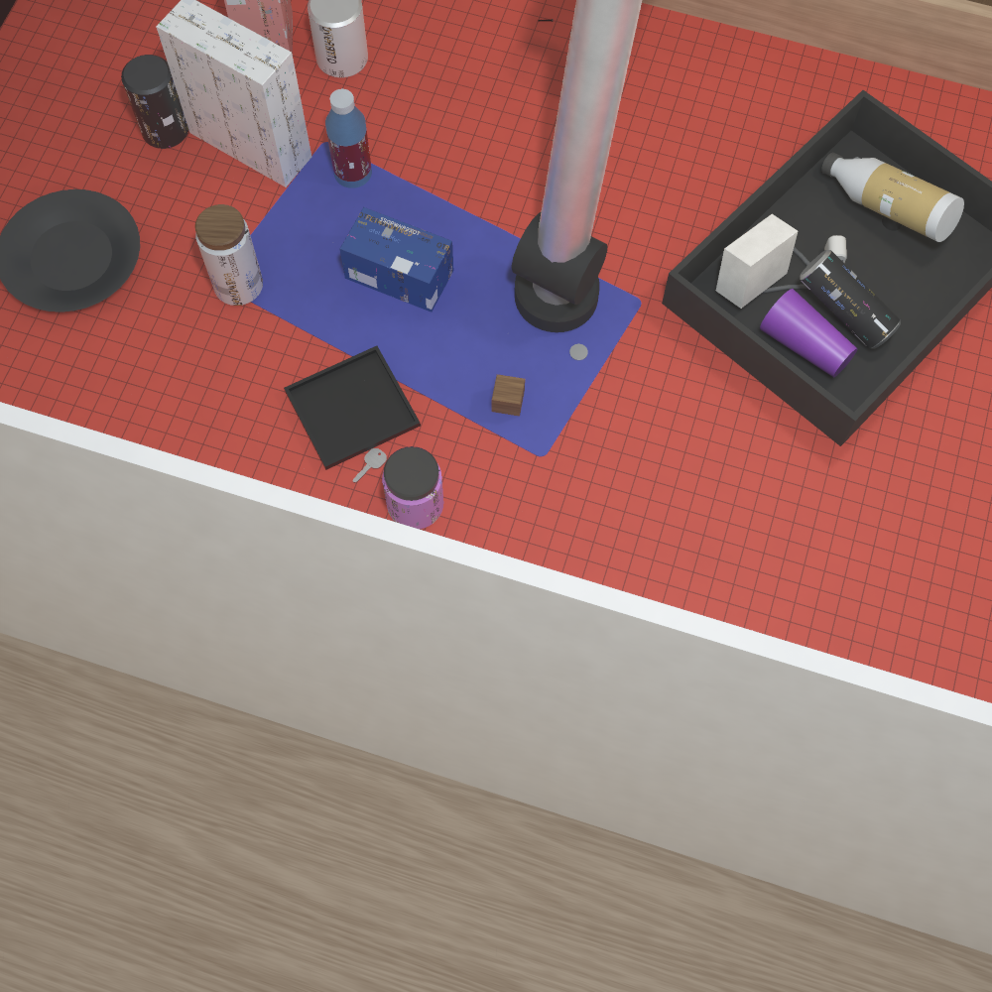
How wide does the hand have to open to take the bottle located at 348,141? In m, please. Leave out the unit.
Answer: 0.05
Range to the can located at 338,36? In m, please. Leave out the unit.
Answer: 1.88
